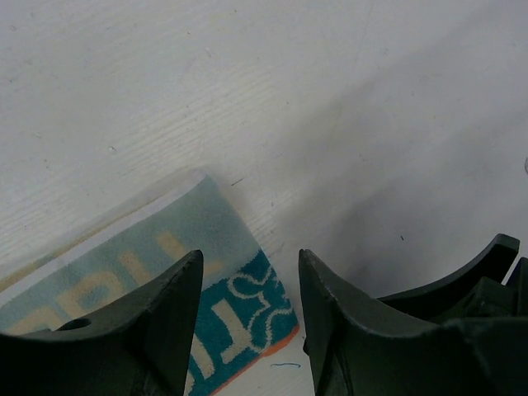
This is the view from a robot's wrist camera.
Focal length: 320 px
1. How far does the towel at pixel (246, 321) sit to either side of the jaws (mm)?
Around 8 mm to the left.
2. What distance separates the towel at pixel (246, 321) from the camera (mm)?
The towel at pixel (246, 321) sits about 219 mm away.
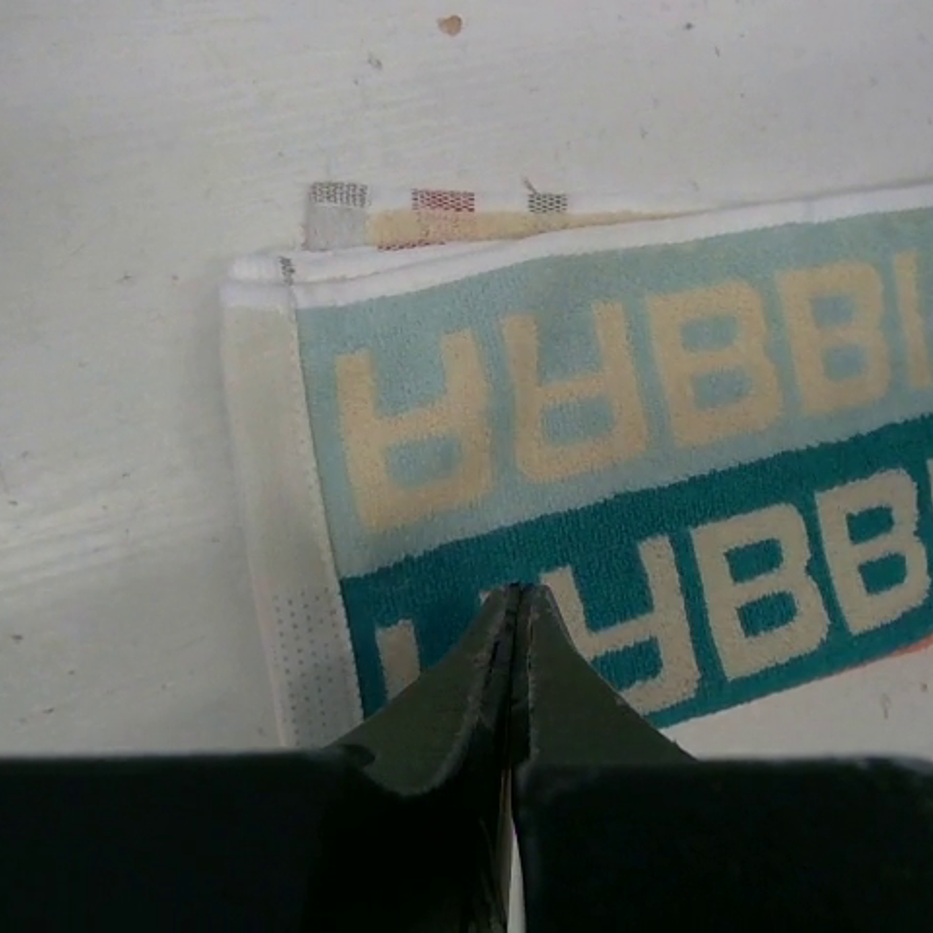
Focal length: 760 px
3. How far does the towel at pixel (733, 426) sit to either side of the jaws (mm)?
Around 55 mm to the right.
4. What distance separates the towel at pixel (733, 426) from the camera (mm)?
The towel at pixel (733, 426) sits about 211 mm away.
